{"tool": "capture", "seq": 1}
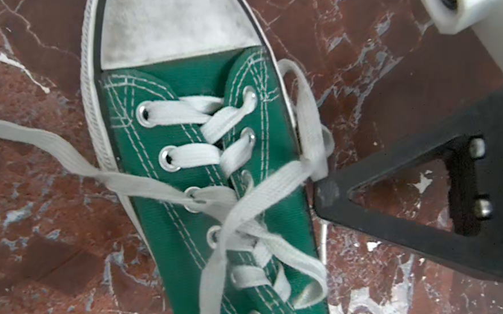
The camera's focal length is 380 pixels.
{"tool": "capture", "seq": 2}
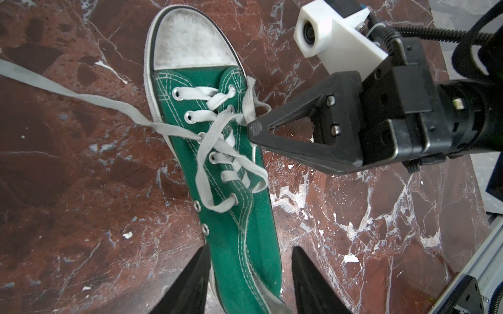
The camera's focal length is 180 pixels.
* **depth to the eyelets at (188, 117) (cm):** 13.8
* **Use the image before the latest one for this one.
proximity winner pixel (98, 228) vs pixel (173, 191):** pixel (173, 191)
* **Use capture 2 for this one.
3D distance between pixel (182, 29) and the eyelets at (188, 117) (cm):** 6.5
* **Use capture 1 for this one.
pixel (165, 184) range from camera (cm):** 14.6
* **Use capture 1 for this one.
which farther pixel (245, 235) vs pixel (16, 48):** pixel (16, 48)
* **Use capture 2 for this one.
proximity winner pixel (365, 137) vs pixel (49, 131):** pixel (365, 137)
